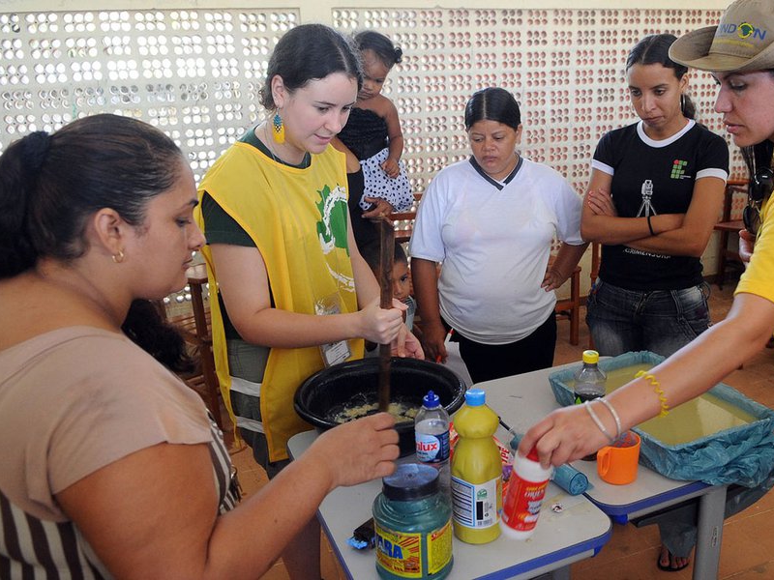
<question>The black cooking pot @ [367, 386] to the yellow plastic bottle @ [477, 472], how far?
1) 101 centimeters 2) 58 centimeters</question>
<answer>2</answer>
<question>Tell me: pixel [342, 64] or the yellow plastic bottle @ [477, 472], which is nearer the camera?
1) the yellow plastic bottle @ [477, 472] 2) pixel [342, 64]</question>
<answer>1</answer>
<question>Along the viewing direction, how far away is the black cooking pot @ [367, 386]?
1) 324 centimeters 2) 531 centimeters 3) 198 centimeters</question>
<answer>3</answer>
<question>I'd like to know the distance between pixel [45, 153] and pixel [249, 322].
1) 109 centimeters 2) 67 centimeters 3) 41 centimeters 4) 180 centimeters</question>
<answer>2</answer>
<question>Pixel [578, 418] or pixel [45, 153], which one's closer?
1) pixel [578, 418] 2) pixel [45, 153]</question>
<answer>2</answer>
